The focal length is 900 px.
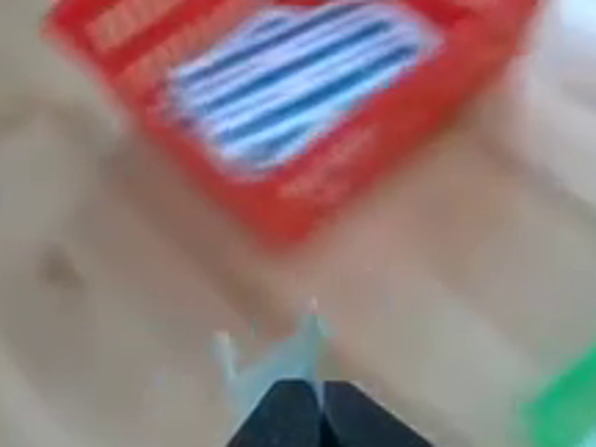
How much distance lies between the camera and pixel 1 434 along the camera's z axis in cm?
27.8

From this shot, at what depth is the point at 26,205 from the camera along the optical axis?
0.331 m

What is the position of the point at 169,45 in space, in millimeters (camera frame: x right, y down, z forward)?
(-49, -67, 343)

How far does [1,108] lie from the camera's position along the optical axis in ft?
1.183

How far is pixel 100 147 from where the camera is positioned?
0.344 metres

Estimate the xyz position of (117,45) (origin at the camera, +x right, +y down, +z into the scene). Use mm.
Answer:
(-66, -64, 327)

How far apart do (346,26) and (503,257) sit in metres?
0.114

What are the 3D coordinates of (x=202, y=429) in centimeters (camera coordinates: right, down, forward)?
(-3.0, 6.3, 27.4)

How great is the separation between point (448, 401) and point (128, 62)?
16.8 cm

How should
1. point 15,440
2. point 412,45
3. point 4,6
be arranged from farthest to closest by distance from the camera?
point 4,6 > point 412,45 > point 15,440

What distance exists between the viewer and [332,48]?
1.136ft

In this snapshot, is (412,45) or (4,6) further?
(4,6)

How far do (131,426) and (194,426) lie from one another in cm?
2.0

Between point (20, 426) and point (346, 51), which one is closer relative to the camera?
point (20, 426)

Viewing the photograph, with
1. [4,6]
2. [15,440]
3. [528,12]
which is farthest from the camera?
[4,6]

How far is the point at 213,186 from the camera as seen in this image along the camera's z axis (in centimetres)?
29.9

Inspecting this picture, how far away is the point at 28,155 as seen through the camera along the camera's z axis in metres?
0.345

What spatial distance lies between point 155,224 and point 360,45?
103mm

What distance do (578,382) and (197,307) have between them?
0.130m

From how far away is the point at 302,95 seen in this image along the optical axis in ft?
1.092

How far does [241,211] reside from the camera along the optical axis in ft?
0.968

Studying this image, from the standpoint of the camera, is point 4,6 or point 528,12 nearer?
point 528,12

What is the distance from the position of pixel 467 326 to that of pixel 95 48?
15.3 cm
